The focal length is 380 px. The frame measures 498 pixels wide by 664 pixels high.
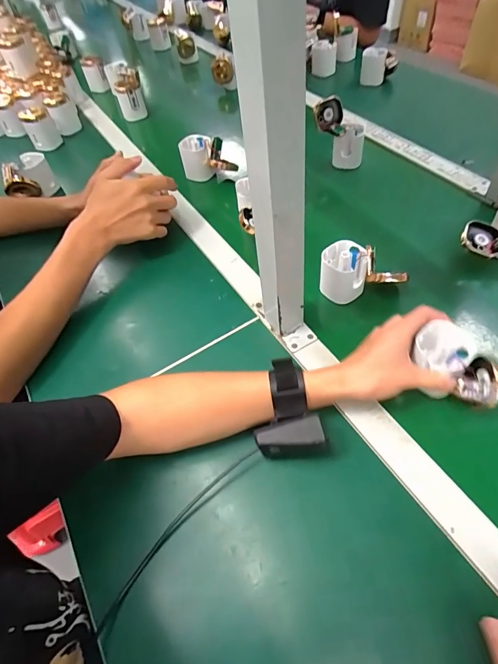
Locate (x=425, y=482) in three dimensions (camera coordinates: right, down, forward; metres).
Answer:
(0.174, 0.149, 0.368)

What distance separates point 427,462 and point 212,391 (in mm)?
230

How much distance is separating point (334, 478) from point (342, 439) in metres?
0.040

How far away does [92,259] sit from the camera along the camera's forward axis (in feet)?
1.851

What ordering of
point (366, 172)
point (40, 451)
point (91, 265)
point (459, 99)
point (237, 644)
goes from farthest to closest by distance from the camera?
point (459, 99) → point (366, 172) → point (91, 265) → point (237, 644) → point (40, 451)

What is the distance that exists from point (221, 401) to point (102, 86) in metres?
1.164

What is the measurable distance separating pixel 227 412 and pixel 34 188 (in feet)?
2.078

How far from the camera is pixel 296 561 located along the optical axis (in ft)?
1.181

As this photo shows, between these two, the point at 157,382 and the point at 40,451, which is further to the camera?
the point at 157,382

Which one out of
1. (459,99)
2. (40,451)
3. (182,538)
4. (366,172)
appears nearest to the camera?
(40,451)

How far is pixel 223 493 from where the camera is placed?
39.1 cm

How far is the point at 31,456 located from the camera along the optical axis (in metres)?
0.291

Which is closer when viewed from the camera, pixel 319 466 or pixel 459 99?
pixel 319 466

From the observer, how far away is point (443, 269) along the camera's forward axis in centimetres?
57.7

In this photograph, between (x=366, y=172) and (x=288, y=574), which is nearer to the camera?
(x=288, y=574)

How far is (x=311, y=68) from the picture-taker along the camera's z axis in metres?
1.018

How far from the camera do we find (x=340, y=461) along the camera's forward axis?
38.8 centimetres

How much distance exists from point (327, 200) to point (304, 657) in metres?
0.697

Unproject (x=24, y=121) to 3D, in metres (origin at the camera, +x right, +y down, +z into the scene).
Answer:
(-0.498, -0.467, 0.868)

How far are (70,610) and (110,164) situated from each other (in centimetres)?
54.1

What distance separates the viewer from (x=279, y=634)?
0.332 meters

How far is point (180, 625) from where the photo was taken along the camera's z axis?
346 millimetres

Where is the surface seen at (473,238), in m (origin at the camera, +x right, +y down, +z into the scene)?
(0.321, -0.133, 0.527)
